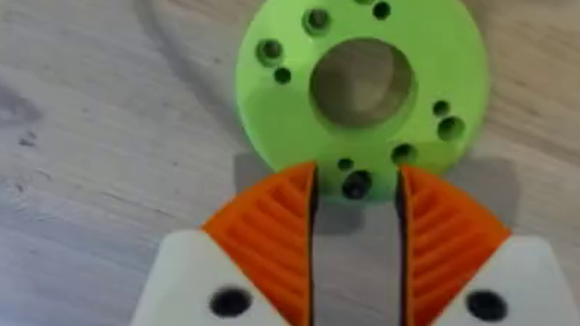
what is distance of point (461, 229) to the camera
~5.5 in.
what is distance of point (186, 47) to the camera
~8.2 in.
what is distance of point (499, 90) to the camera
~8.0 in.
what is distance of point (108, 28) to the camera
~8.1 in.
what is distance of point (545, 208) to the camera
~8.7 in.
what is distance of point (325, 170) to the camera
~8.2 in.
